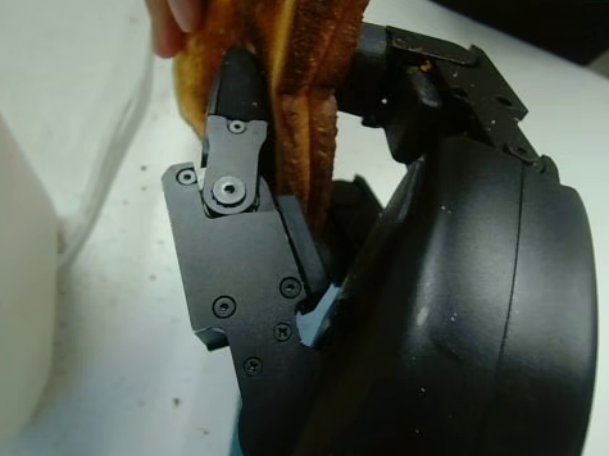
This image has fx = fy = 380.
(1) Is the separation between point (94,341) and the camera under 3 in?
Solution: No.
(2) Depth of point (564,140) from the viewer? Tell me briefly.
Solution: The camera is separated from point (564,140) by 13.2 in.
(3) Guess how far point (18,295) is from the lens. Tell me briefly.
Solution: From the viewpoint of this photo, point (18,295) is 5.0 in away.
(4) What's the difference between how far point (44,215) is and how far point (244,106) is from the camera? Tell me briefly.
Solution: The difference in camera distance, point (44,215) minus point (244,106), is 2.8 in.
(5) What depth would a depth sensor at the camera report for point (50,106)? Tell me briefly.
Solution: Point (50,106) has a depth from the camera of 8.5 in.
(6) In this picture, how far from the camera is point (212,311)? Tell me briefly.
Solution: In camera coordinates, point (212,311) has a depth of 2.8 in.
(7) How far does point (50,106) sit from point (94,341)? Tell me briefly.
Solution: Between point (94,341) and point (50,106), the distance is 5.2 in.
